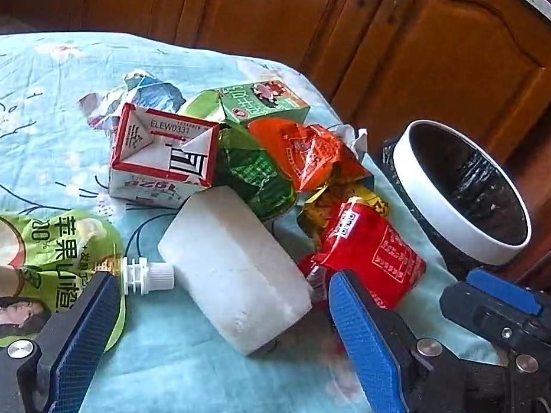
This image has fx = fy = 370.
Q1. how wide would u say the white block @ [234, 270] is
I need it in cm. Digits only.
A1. 5

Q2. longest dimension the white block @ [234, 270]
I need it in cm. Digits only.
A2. 8

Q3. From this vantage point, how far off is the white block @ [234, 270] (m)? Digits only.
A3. 0.17

